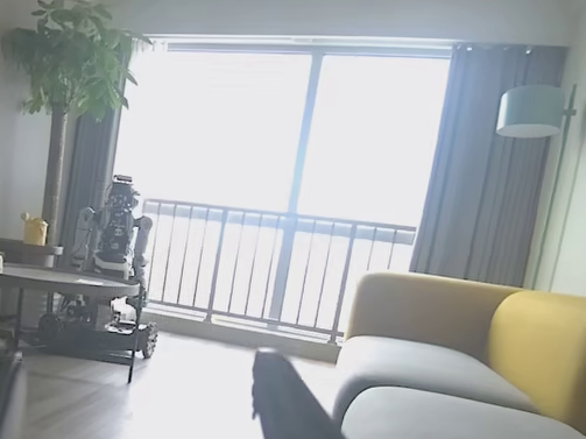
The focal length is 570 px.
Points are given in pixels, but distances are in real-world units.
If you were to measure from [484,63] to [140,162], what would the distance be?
2143mm

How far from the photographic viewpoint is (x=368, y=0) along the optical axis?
11.961 ft

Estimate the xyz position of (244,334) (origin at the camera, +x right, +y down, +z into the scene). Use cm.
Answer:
(-31.2, 74.5, 371.6)

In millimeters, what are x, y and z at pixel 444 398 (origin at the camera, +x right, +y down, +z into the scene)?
(393, 482, 1640)

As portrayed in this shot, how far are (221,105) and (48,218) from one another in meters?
1.407

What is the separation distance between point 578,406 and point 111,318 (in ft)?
6.794

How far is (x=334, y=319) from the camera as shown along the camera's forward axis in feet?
12.542

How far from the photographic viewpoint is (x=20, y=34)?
295.2 cm

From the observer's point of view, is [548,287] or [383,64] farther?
[383,64]

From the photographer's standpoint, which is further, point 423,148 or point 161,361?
point 423,148

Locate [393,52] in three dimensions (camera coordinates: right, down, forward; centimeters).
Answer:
(56.5, -99.9, 384.1)

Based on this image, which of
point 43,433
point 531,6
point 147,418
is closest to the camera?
point 43,433

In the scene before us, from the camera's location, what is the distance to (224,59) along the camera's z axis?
3925 mm

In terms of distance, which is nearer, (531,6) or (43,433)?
(43,433)

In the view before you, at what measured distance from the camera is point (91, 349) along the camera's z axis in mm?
2674

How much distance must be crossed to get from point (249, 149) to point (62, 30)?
56.37 inches

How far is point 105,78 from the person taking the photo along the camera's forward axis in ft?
10.223

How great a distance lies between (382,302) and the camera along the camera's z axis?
286.5 cm

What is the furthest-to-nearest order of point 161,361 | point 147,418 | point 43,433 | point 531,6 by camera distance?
1. point 531,6
2. point 161,361
3. point 147,418
4. point 43,433

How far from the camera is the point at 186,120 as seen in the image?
3.934 m

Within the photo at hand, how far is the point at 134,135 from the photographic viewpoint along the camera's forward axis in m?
3.940

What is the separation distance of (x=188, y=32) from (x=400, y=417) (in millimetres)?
3037

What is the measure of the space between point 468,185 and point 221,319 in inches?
66.11
